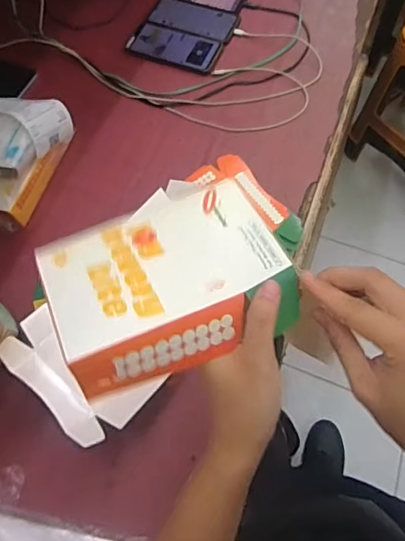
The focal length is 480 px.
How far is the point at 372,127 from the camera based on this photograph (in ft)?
4.630

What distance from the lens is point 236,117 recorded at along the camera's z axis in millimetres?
762

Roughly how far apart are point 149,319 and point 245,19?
753mm

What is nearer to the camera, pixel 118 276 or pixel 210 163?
pixel 118 276

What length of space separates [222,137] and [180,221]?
1.475 ft

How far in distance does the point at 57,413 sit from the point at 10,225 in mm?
287

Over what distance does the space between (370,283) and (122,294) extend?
0.152 m

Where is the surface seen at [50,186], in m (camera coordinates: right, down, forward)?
(-0.234, -0.136, 0.747)

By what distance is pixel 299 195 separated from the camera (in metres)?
0.702

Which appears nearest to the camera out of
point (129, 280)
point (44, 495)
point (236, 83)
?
point (129, 280)

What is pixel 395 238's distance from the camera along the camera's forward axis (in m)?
1.662

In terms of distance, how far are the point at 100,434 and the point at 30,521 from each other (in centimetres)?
13.4

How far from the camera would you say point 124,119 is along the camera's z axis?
781 millimetres

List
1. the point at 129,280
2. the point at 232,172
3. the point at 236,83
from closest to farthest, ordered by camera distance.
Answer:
the point at 129,280 < the point at 232,172 < the point at 236,83

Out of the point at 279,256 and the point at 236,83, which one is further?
the point at 236,83

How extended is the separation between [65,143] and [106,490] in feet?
1.560

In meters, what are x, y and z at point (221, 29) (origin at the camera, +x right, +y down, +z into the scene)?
(0.034, -0.453, 0.826)

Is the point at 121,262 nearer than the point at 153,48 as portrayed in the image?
Yes

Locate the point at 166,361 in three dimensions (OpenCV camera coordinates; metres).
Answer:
(-0.020, 0.048, 0.299)

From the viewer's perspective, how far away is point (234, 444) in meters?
0.315

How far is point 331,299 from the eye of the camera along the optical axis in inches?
12.02

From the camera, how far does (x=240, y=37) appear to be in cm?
81.8

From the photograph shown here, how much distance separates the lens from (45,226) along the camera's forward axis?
72.6cm
